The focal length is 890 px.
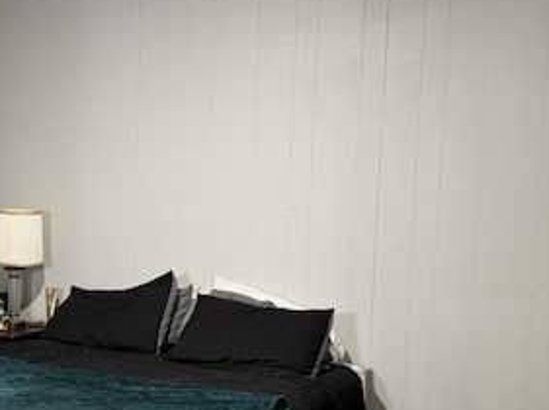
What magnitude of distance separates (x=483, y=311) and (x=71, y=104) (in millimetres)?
2295

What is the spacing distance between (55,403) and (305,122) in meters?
1.87

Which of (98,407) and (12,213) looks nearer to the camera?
(98,407)

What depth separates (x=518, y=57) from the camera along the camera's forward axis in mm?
3893

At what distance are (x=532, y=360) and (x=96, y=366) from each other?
1.81 m

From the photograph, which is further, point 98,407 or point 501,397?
point 501,397

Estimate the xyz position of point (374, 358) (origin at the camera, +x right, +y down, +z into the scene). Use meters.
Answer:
(0.44, 0.69, 4.08)

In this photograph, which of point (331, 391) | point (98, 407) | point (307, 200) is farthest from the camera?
point (307, 200)

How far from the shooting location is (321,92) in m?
4.17

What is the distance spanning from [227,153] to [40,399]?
1744 millimetres

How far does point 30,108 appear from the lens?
4.71 m

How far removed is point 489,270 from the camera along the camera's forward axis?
3913 mm

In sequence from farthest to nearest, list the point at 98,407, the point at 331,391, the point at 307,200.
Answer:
the point at 307,200 → the point at 331,391 → the point at 98,407

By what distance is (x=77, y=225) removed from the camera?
4626 millimetres

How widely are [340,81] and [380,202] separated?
575 millimetres

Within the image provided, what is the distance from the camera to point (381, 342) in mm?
4069

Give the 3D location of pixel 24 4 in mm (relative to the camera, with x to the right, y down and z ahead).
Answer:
(-1342, -1080, 4715)

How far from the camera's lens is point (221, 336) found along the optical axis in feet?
12.7

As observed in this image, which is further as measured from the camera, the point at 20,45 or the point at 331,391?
the point at 20,45

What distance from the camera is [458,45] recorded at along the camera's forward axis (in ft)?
13.0

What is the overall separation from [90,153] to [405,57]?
5.41 feet

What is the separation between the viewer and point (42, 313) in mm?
4715

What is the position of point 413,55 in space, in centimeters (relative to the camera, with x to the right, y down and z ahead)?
(58, -64, 403)
